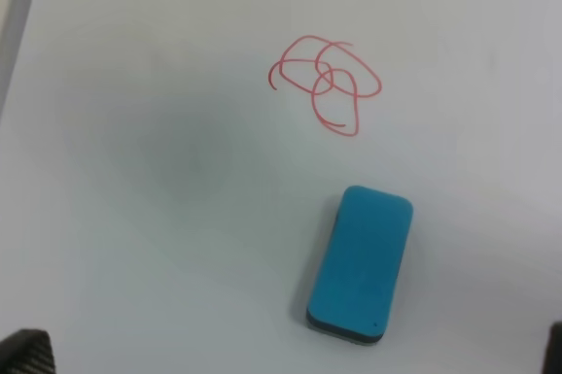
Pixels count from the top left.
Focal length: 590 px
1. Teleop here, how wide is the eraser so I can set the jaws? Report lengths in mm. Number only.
50
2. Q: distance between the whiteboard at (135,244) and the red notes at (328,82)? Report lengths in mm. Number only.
208
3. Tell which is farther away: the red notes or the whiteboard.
red notes
